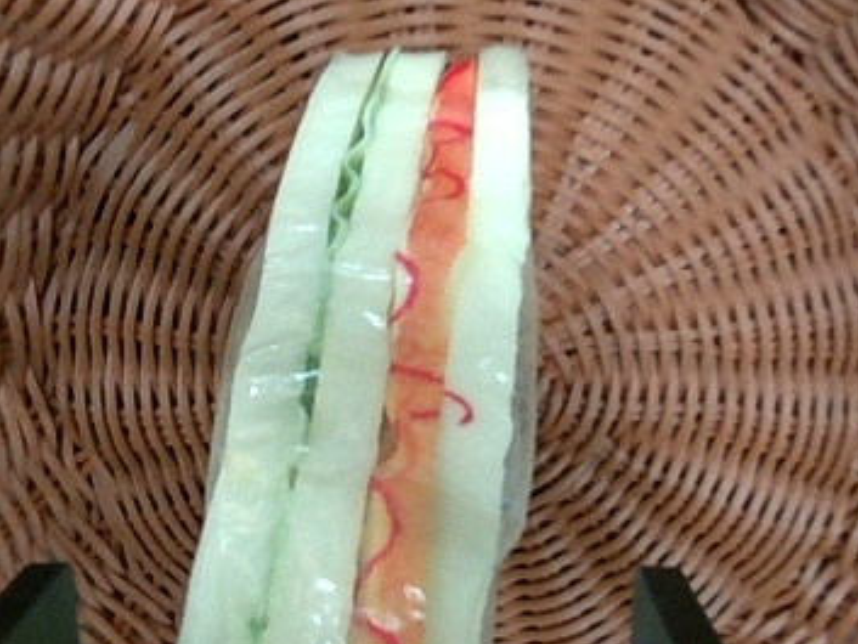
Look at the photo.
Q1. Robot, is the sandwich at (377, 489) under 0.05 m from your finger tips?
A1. Yep

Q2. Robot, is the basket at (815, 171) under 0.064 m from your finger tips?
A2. Nope

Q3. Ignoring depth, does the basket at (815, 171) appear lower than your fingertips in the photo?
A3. Nope

